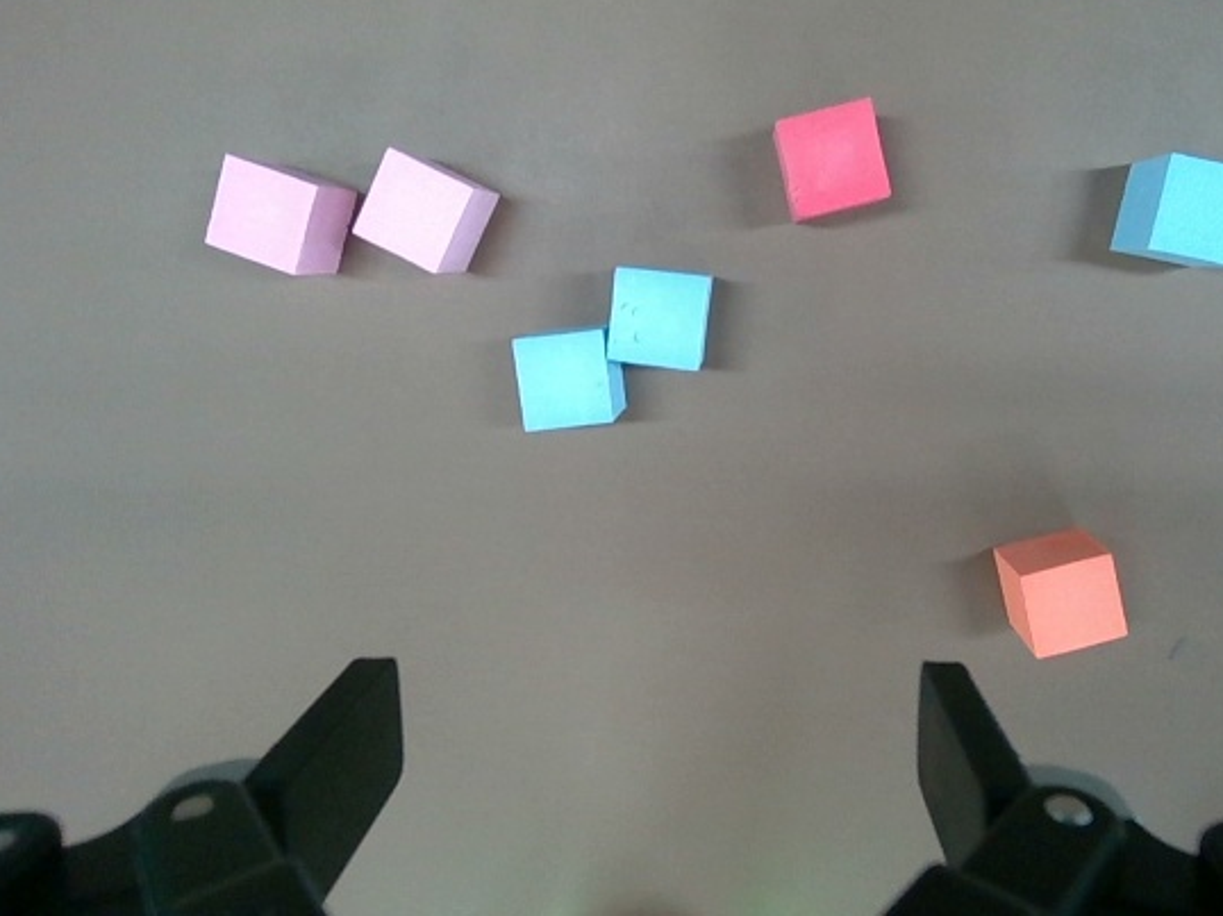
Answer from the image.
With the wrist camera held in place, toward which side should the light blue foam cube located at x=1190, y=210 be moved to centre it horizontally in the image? left
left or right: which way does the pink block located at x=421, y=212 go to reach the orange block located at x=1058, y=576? right
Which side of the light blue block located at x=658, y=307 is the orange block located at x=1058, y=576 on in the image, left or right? right
